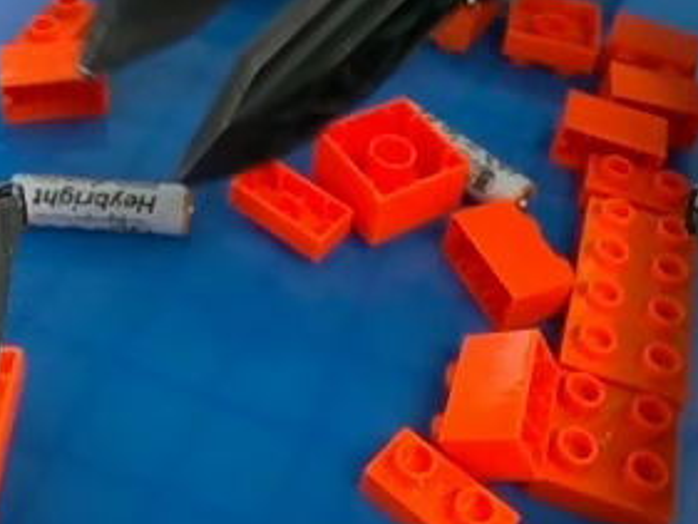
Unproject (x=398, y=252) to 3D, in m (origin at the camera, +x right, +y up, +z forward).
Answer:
(0.013, 0.003, 0.262)

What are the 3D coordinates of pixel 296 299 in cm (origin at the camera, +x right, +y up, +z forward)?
(-1.4, -0.9, 24.9)

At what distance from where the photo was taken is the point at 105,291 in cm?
24.2

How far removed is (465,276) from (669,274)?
0.165 feet

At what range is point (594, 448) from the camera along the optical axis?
0.21 meters

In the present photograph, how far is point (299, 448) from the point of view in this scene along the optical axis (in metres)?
0.22

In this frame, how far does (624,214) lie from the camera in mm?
264

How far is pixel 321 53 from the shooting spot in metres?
0.19

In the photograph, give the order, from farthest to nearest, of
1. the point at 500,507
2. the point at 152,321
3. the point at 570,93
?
the point at 570,93, the point at 152,321, the point at 500,507

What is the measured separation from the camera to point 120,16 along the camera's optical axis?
235 millimetres

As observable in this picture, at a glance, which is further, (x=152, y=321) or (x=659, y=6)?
(x=659, y=6)

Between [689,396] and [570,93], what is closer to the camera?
[689,396]

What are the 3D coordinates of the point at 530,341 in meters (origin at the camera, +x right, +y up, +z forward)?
(0.040, -0.017, 0.224)

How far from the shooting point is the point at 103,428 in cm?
21.8

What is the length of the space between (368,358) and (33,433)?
79 mm

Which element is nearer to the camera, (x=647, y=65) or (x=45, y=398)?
(x=45, y=398)

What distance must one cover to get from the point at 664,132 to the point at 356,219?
0.311 ft

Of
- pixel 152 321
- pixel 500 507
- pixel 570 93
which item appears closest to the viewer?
pixel 500 507

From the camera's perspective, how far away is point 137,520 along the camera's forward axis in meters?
0.21

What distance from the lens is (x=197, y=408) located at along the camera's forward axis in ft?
0.74

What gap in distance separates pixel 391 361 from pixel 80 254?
0.08 m
